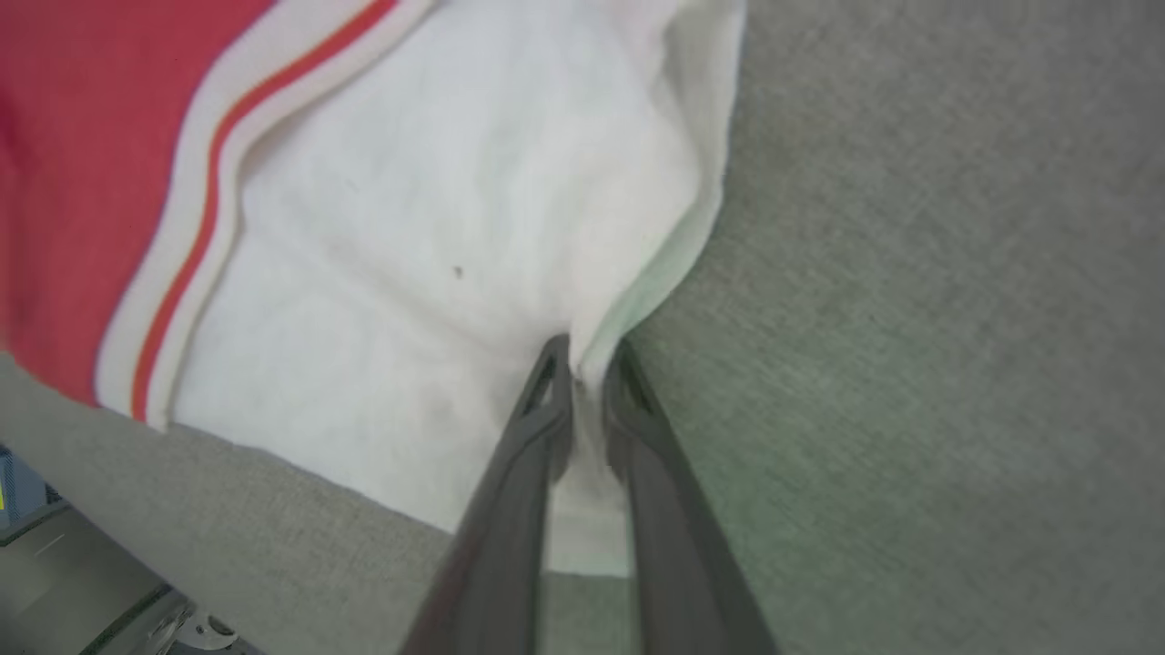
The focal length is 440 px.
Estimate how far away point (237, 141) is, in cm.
9.6
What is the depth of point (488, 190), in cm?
9.3
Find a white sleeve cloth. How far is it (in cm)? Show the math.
Location: (483, 196)
Edges: (270, 133), (665, 295)
Span in pixels = √((665 - 270)² + (295 - 133)²) = 427 px
Real span ≈ 9.4 cm
Depth = focal length · real span / span in pixels = 440 · 9.4 / 427 = 9.7 cm
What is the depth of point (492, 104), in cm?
8.8
